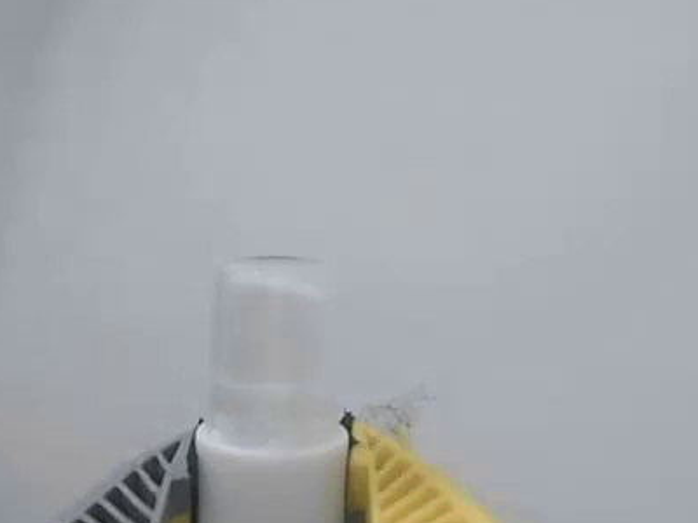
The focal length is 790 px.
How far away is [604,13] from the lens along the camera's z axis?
59.4cm

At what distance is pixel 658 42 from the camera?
57.0cm

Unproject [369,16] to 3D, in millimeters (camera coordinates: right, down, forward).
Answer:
(17, -216, 712)

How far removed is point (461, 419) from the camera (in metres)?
0.601

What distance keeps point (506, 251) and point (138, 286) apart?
1.313 ft

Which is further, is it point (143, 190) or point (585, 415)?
point (143, 190)

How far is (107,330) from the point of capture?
0.830 metres

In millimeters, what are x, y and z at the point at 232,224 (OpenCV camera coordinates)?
(-112, -36, 758)

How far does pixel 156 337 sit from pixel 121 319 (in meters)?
0.057

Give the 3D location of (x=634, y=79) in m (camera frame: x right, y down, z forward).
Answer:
(0.199, -0.127, 0.575)

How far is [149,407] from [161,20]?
41.6cm

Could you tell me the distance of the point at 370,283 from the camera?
2.179ft

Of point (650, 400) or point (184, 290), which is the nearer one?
point (650, 400)

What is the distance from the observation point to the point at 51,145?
0.924m

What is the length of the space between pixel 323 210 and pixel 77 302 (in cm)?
33.3

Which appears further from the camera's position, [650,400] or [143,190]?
[143,190]

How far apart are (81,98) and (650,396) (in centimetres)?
69.1

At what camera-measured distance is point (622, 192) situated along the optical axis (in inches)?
22.25

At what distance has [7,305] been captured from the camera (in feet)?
3.026

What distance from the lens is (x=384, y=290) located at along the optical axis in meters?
0.656

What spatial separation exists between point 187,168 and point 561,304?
1.346ft
